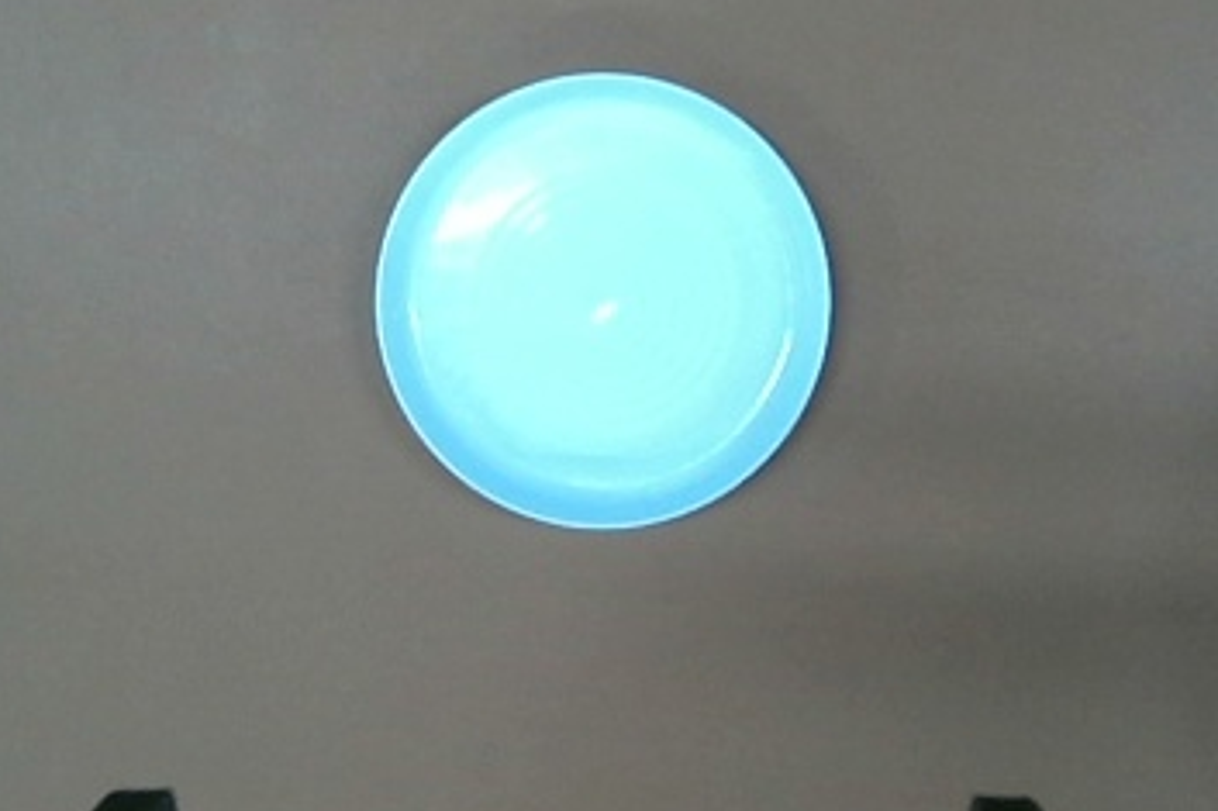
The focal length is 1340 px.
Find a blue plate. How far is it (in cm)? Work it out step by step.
Location: (598, 301)
Endpoints: (442, 140), (764, 462)
Size in pixels = √((764 − 442)² + (462 − 140)²) = 455 px
Actual size ≈ 18.7 cm
Depth = focal length × actual size / size in pixels = 1340 × 18.7 / 455 = 55.1 cm
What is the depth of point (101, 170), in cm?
56.0
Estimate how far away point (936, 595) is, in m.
0.570
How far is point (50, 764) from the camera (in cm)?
57.4
